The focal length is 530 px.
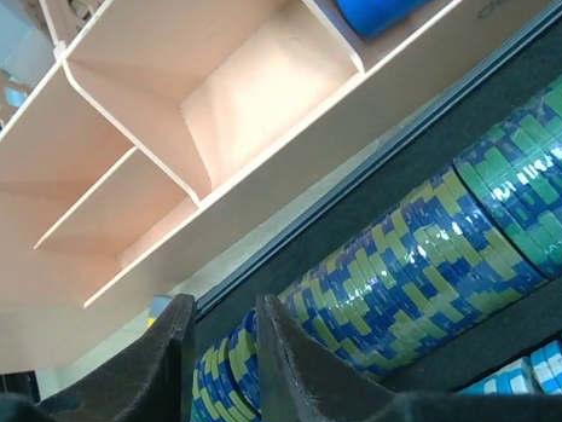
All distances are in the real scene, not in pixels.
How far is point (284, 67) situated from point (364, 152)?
4.7 cm

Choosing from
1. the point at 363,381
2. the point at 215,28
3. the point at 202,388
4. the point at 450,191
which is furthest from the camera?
the point at 215,28

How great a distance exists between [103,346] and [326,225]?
18.1cm

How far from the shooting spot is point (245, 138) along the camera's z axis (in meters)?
0.22

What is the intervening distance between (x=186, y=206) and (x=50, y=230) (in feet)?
0.21

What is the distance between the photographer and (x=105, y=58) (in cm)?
19.9

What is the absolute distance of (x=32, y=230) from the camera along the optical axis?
0.768 feet

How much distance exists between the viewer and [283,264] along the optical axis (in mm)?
173

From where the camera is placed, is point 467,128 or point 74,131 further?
point 74,131

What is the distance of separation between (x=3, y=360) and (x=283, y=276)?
168mm

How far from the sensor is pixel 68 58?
19.0 centimetres

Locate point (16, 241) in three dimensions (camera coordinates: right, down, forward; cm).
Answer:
(-11.8, 1.3, 22.3)

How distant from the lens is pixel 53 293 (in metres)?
0.22

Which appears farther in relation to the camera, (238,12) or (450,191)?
(238,12)

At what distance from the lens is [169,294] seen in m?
0.26

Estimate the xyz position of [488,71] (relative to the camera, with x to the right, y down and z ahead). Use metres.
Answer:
(0.055, -0.037, 0.149)

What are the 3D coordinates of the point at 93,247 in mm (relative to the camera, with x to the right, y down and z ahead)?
(-93, 18, 251)

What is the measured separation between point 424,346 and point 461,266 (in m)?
0.03

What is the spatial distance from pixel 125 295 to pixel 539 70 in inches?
7.42

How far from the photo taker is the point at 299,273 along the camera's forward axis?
169 mm

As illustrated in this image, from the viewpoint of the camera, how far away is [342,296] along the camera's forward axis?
0.14 m

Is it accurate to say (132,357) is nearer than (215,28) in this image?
Yes

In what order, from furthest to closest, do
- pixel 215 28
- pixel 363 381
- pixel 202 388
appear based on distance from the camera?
pixel 215 28 > pixel 202 388 > pixel 363 381
